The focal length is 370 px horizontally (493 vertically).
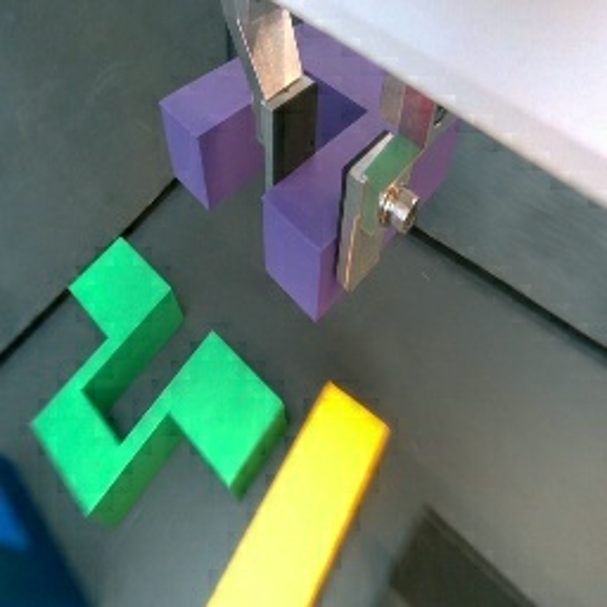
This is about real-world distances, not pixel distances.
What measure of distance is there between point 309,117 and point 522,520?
0.201 metres

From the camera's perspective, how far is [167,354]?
265 millimetres

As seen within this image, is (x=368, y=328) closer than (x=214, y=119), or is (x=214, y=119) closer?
(x=214, y=119)

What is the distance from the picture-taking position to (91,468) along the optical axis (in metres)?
0.203

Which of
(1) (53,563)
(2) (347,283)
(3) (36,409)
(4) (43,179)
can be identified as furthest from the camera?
(4) (43,179)

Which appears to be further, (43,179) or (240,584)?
(43,179)

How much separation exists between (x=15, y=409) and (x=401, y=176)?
0.908 ft

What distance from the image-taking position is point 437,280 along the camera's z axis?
27.9 centimetres

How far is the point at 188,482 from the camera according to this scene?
0.226m

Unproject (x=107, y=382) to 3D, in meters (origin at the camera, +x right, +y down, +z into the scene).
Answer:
(-0.122, 0.037, 0.239)

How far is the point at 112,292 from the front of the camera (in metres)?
0.252

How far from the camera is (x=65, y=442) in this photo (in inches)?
8.26

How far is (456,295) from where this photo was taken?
27.3 centimetres

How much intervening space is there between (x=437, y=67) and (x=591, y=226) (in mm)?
239

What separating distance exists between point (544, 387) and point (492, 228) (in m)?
0.089

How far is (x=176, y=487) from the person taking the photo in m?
0.225

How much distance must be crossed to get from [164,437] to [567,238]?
278mm

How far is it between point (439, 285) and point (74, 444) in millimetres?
253

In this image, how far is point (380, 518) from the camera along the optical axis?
21.3cm

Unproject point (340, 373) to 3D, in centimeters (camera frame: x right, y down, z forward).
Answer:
(3.0, 3.4, 25.1)

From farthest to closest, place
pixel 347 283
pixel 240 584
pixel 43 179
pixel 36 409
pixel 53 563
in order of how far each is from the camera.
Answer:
pixel 43 179, pixel 36 409, pixel 53 563, pixel 240 584, pixel 347 283

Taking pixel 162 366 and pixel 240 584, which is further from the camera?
pixel 162 366

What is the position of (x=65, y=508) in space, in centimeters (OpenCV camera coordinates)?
(-14.0, 9.2, 22.3)
